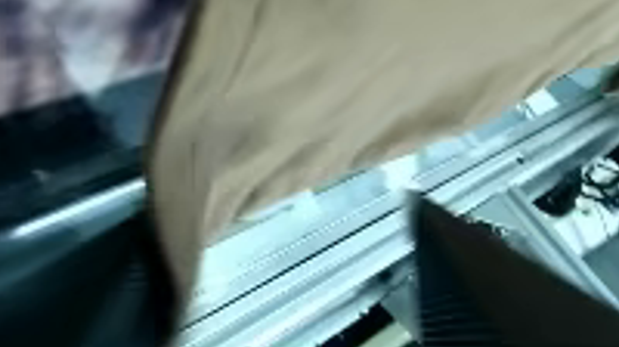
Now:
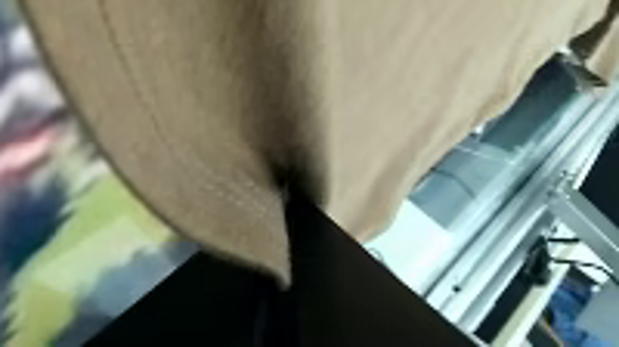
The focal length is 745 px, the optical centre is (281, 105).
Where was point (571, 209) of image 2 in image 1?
out of view
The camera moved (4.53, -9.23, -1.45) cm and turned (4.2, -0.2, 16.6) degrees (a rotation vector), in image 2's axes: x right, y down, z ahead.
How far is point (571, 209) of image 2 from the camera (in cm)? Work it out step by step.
Match in image 1: out of view, so can't triangulate
Depth ~ 54.8 cm
